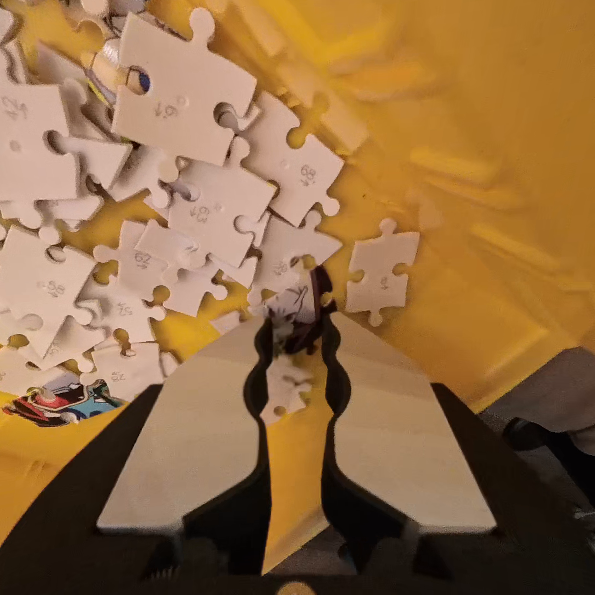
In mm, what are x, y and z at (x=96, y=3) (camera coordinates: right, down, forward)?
(-42, -61, 88)

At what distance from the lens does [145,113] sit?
0.323 ft

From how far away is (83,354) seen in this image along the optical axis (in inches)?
5.24

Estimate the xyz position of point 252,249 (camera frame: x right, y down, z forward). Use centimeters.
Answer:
(-1.5, -1.4, 12.7)

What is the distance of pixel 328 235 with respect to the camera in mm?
131

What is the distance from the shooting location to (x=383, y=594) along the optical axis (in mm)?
45

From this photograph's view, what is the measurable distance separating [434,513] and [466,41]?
0.214 ft

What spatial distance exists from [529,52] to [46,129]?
0.338 feet

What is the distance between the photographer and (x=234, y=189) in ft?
0.375

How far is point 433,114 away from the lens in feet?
0.182

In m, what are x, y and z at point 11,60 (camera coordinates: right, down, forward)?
(-0.063, -0.051, 0.090)

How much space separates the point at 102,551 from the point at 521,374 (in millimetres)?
119

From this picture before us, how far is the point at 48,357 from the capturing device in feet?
0.427

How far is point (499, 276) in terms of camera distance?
0.099 metres

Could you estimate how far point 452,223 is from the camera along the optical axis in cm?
9.0
